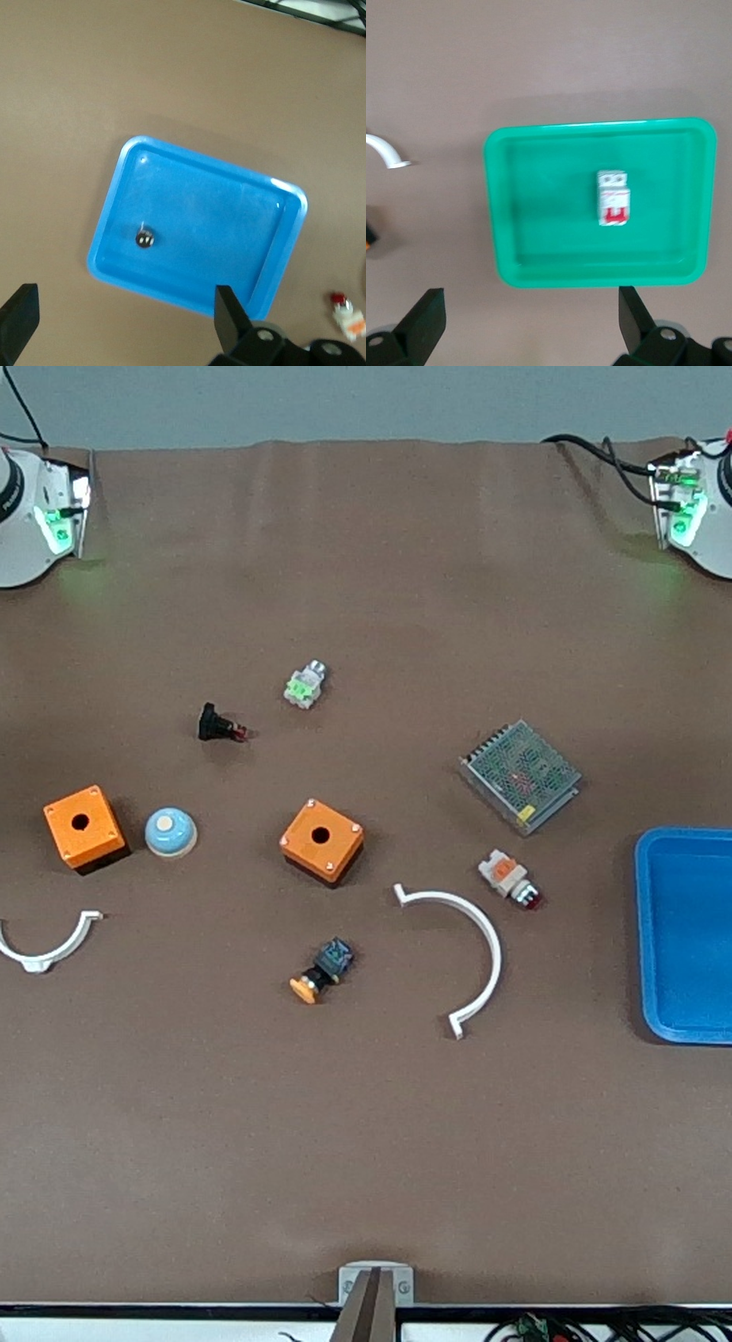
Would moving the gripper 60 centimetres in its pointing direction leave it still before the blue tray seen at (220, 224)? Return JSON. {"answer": false}
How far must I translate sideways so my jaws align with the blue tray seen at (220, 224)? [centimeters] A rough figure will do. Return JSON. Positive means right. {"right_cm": 15}
